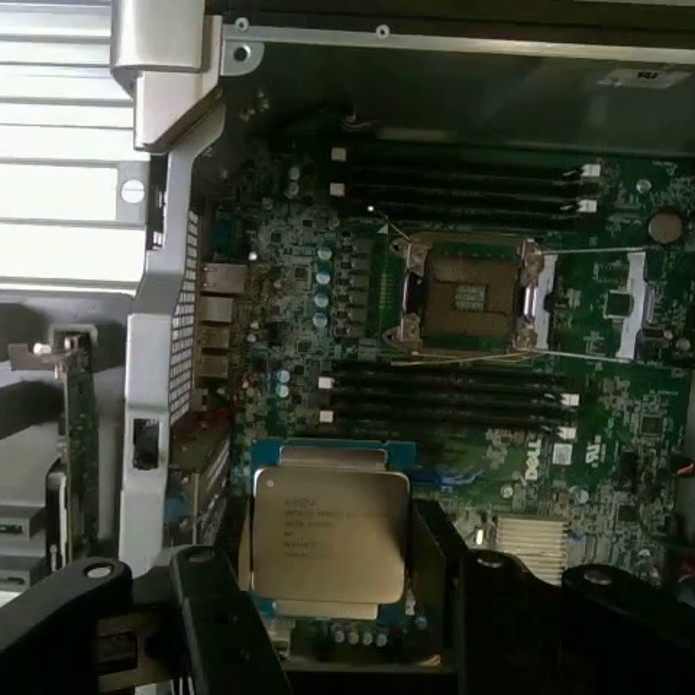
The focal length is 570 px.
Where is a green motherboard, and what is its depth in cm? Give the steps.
Location: (552, 419)
Edges: (229, 334), (690, 372)
Apparent span = √((690 − 229)² + (372 − 334)²) = 463 px
Actual span ≈ 29.2 cm
Distance from the camera = focal length × actual span / apparent span = 570 × 29.2 / 463 = 35.9 cm
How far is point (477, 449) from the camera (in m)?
0.36
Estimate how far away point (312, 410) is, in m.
0.37
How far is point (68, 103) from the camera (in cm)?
37.2
